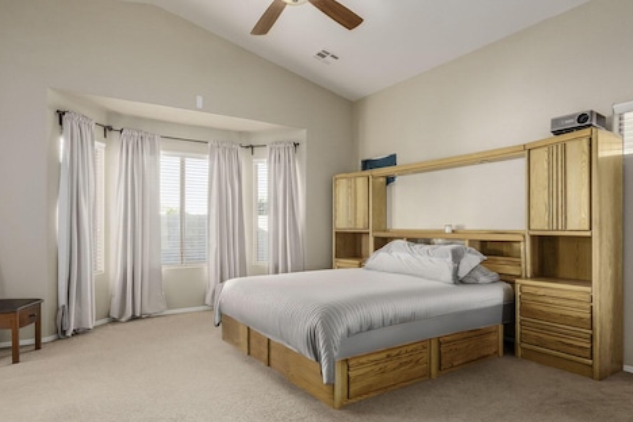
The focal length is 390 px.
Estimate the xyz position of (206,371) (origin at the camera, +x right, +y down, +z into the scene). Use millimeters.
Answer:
(-911, 1323, 3165)

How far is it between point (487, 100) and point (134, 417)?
14.2 feet

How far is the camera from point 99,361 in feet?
11.1

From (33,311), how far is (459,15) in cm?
490

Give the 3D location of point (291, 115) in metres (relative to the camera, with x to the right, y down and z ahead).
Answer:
(-0.36, -1.35, 5.64)

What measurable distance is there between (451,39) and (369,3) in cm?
102

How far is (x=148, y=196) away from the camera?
5091 millimetres

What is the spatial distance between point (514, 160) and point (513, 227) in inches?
27.1

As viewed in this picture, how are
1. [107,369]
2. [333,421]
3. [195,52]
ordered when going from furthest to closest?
[195,52] → [107,369] → [333,421]

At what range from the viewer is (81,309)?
4298mm

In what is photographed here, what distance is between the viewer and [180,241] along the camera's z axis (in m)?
5.53

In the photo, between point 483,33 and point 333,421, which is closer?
point 333,421

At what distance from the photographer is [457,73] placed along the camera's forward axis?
464 cm

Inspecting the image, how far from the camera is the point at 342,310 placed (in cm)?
257

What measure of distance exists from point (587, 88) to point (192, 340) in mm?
4439

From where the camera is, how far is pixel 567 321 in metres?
3.22

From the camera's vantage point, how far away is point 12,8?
3.84 metres

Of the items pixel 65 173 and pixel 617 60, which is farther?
pixel 65 173

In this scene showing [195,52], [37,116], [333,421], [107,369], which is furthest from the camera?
[195,52]

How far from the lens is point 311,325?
2.52 meters

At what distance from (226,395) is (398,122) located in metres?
4.09

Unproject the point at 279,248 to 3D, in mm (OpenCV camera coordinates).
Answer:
(-547, 548, 5668)

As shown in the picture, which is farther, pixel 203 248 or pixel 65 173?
pixel 203 248
